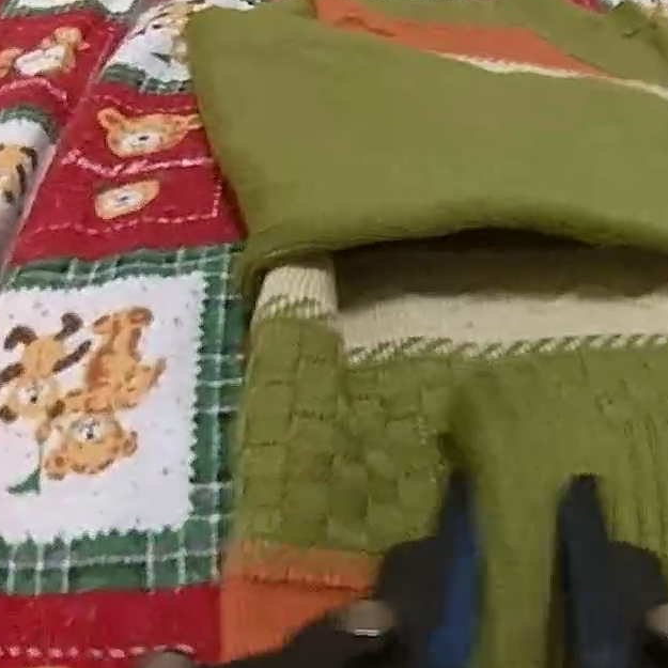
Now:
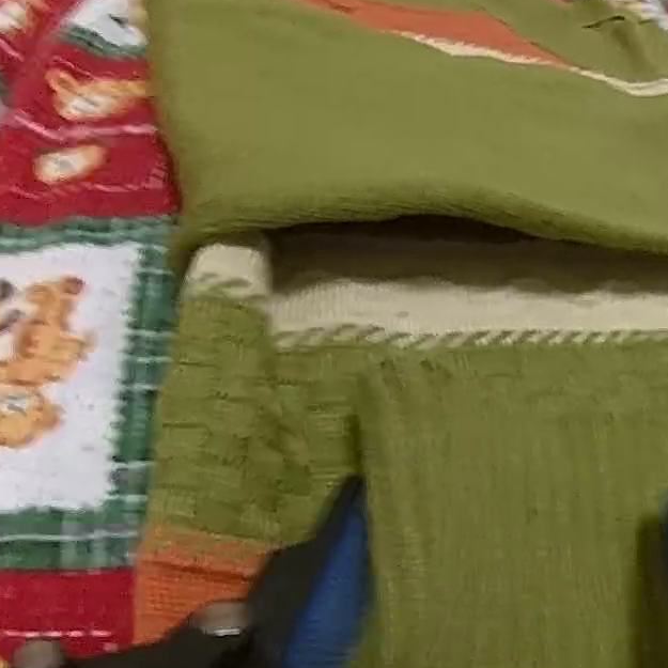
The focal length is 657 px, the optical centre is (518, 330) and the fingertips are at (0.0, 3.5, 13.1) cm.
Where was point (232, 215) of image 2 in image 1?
[295, 238]
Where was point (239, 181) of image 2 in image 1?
[299, 205]
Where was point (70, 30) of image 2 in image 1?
[114, 69]
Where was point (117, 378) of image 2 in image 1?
[191, 403]
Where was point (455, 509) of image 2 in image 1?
[534, 513]
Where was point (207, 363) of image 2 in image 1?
[285, 383]
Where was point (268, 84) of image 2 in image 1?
[318, 111]
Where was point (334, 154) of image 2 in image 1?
[390, 175]
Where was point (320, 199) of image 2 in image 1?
[380, 219]
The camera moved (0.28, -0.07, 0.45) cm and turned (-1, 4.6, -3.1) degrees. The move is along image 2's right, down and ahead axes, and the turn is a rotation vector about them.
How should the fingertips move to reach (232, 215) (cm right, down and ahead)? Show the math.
Match in image 1: (295, 238)
Lens distortion: too large to triangulate
Depth: about 12.7 cm
Right of the camera: about -6.0 cm
Down from the camera: about -2.4 cm
Offset = (right, down, depth) - fingertips = (-6.0, -2.4, 12.7) - (0.0, 3.5, 13.1) = (-6.0, -5.9, -0.4) cm
If I closed now, would that point be between the fingertips? no
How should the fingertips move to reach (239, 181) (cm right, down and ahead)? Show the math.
Match in image 1: (299, 205)
Lens distortion: too large to triangulate
Depth: about 13.2 cm
Right of the camera: about -6.1 cm
Down from the camera: about -3.3 cm
Offset = (right, down, depth) - fingertips = (-6.1, -3.3, 13.2) - (0.0, 3.5, 13.1) = (-6.1, -6.8, 0.1) cm
If I closed now, would that point be between the fingertips? no
